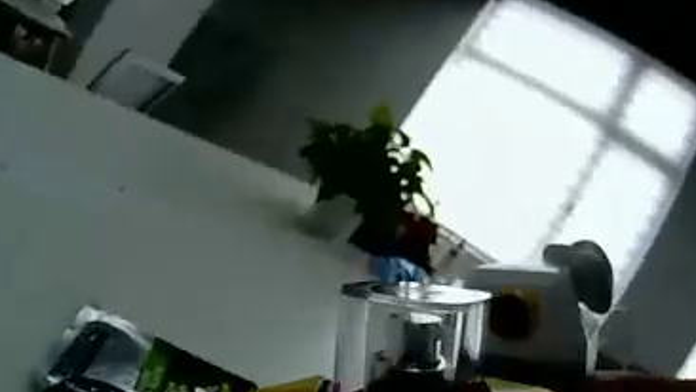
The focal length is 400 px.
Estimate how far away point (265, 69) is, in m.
2.74
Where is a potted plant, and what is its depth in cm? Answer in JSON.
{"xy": [369, 170], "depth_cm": 101.8}
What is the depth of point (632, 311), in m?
2.04
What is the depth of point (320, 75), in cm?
263.7
